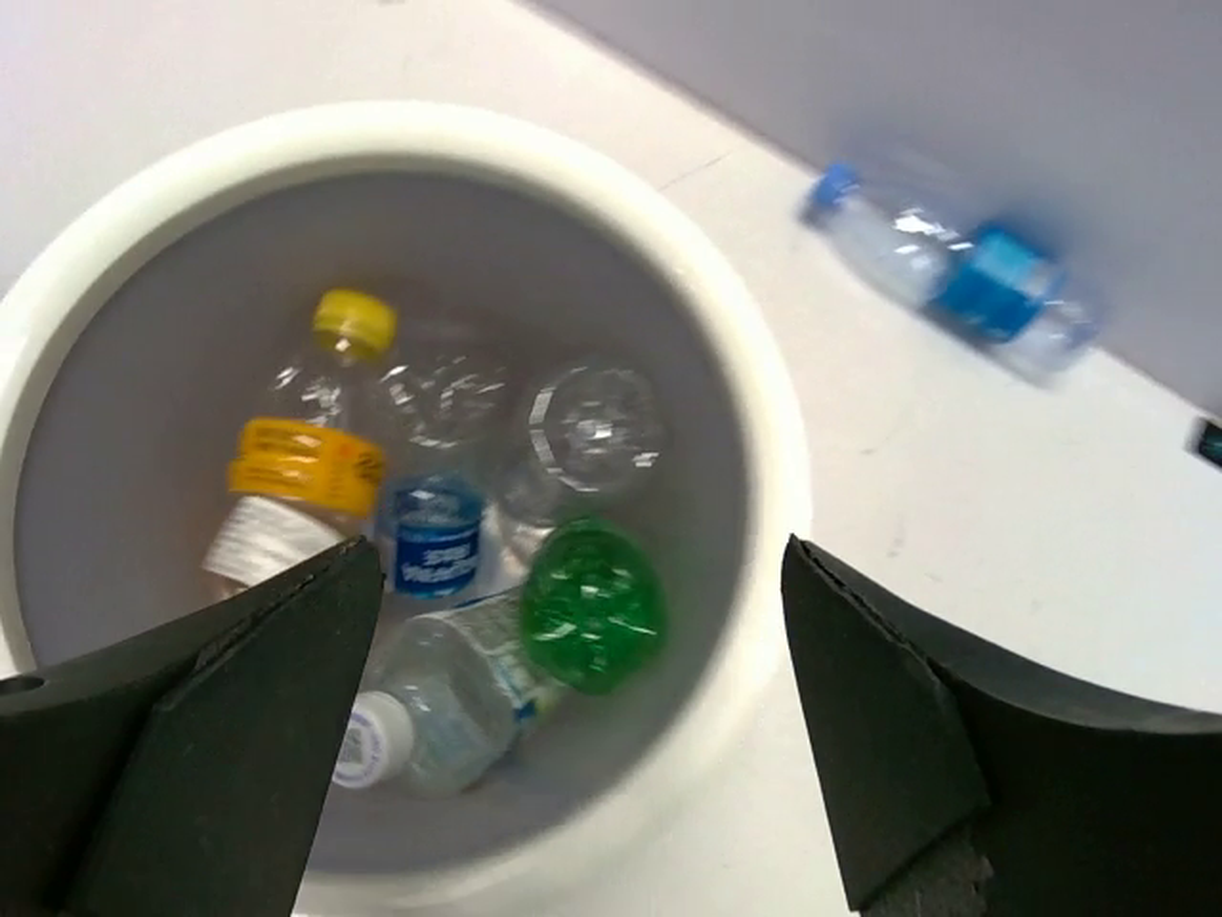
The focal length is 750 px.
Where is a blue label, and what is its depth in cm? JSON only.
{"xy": [434, 558], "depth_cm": 37.6}
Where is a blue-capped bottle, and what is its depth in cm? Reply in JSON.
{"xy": [995, 287], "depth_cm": 51.2}
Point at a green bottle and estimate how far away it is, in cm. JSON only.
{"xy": [592, 593], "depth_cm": 30.0}
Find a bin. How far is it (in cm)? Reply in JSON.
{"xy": [146, 325], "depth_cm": 25.3}
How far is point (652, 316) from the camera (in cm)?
27.2
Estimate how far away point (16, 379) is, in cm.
22.1
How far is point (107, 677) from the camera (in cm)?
7.9
